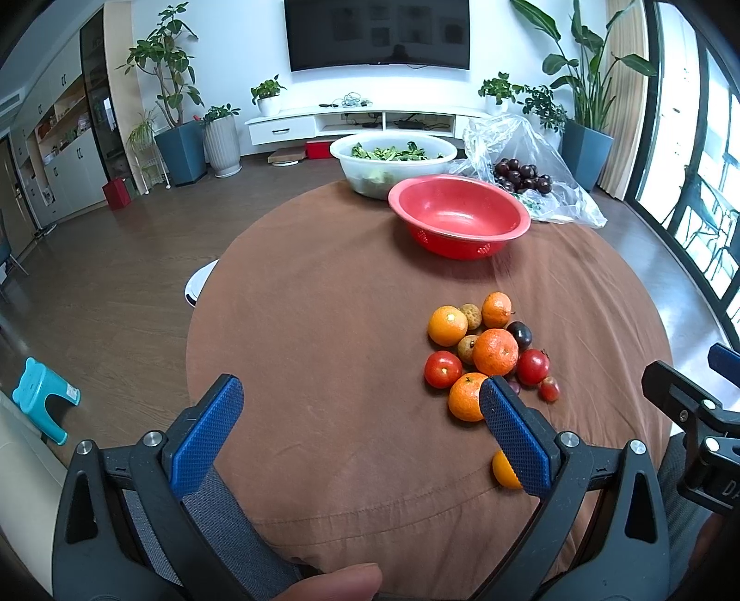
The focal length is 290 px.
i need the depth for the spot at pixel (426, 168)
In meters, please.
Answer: 0.414
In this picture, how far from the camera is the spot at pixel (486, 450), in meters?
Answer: 0.187
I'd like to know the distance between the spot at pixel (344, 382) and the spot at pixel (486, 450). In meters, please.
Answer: 0.135
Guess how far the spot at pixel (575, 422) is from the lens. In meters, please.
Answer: 0.188
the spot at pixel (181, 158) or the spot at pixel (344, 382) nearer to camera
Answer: spot at pixel (344, 382)
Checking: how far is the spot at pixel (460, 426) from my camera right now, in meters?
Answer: 0.205
